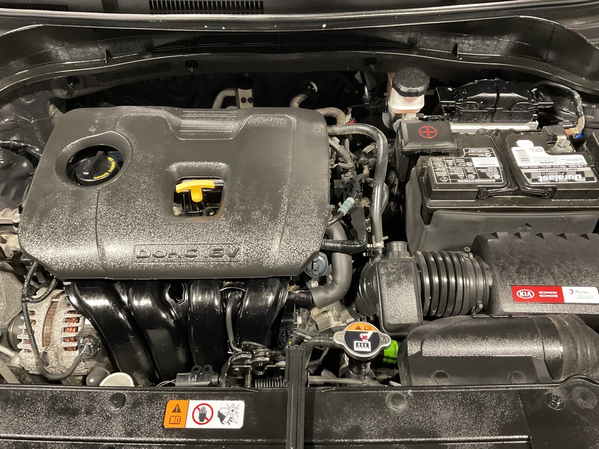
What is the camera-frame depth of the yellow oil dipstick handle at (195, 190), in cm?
76.2
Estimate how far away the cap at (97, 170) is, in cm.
80.5
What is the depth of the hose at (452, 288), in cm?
68.2
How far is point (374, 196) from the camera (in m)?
0.768
